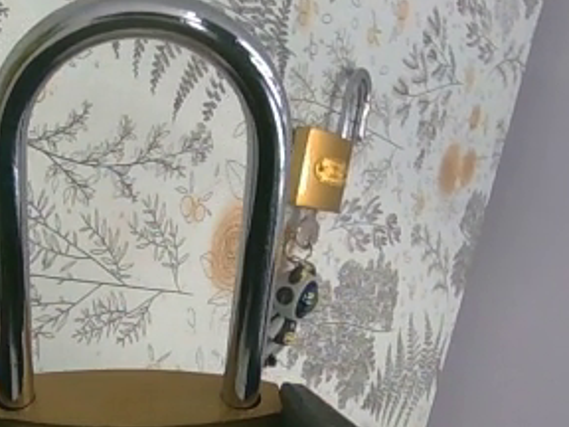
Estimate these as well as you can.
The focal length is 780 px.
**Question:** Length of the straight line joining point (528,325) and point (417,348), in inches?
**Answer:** Around 4.9 in.

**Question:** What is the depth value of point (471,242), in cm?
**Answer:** Around 70.2 cm.

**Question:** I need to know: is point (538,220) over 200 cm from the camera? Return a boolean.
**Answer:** False

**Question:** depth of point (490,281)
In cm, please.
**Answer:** Around 73.2 cm.

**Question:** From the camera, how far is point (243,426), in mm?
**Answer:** Around 132 mm.

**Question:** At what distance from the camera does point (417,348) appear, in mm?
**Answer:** Around 639 mm.

